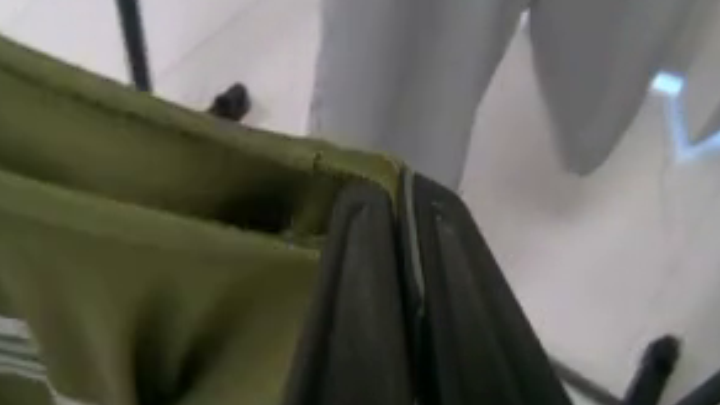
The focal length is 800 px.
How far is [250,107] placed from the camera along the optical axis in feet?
4.051

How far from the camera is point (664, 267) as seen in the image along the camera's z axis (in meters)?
1.160

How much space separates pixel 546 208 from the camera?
1.195 metres

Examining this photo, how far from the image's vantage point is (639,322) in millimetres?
1103

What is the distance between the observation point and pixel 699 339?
109.9cm

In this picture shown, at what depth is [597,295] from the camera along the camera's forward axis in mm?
1121

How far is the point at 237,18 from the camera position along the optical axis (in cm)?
134.0

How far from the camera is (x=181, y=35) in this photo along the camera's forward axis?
1.303 meters
